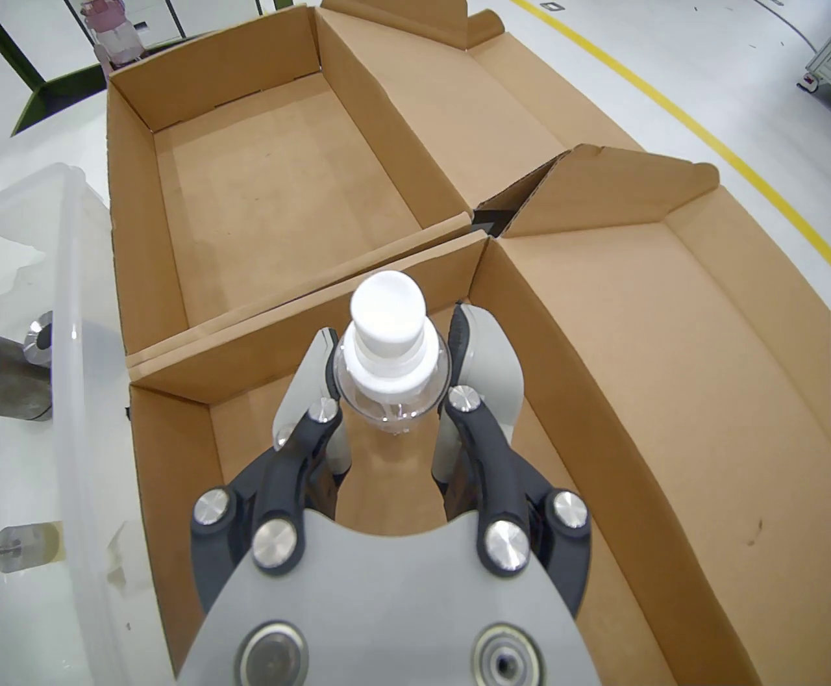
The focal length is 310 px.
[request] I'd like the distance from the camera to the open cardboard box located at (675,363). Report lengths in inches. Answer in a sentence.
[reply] That's 6.7 in.
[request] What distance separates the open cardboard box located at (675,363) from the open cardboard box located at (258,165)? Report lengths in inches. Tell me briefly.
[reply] Somewhere around 14.6 in.
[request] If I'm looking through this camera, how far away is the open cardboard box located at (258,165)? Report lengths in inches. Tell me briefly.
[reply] About 11.7 in.
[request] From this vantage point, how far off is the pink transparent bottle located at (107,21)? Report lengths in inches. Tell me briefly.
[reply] 19.7 in from the camera.
